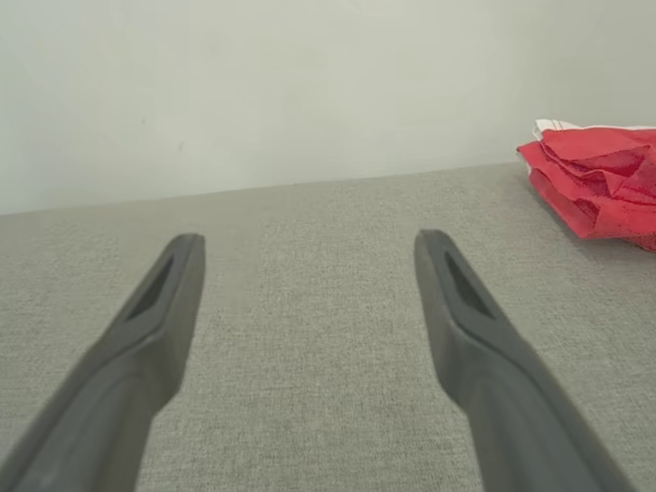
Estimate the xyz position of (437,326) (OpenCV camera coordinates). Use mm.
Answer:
(20, 14, 94)

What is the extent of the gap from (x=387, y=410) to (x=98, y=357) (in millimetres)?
174

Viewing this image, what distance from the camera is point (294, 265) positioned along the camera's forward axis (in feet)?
1.096

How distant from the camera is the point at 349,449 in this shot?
21.8 centimetres

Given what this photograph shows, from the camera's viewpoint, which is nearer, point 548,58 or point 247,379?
point 247,379

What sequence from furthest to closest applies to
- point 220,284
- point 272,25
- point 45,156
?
point 45,156, point 272,25, point 220,284

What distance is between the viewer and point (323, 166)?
0.616 metres

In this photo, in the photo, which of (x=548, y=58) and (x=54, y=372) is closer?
(x=54, y=372)

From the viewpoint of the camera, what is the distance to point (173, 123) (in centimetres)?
58.8

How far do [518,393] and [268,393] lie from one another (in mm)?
186

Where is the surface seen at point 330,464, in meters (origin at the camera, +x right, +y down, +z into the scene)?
(0.002, 0.088, 0.212)

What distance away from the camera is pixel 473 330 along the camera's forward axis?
8.6 centimetres

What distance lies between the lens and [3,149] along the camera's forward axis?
0.596 metres

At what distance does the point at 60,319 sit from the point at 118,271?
0.172 ft

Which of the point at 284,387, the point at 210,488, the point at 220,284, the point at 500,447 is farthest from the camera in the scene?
the point at 220,284

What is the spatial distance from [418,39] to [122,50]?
1.033ft

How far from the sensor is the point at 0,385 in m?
0.263

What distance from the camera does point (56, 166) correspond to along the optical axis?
1.992 ft

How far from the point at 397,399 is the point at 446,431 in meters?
0.025

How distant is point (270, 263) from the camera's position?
1.111 feet

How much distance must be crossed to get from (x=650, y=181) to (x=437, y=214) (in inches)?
5.30

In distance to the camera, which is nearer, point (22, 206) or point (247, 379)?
point (247, 379)

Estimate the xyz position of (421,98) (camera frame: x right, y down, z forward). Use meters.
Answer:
(0.106, -0.165, 0.582)
